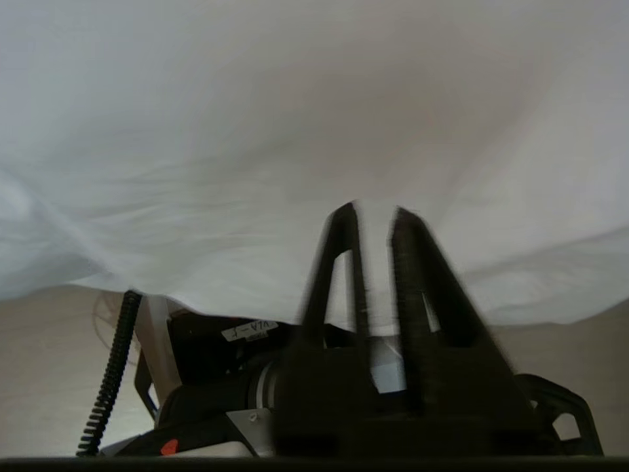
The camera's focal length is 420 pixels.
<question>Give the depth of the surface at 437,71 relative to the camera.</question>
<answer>8.8 inches</answer>
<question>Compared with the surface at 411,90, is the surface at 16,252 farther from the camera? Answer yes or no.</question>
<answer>yes</answer>
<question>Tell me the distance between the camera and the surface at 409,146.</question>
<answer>9.6 inches</answer>
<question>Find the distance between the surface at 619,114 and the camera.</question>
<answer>8.8 inches</answer>
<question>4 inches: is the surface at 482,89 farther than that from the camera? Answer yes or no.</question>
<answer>yes</answer>
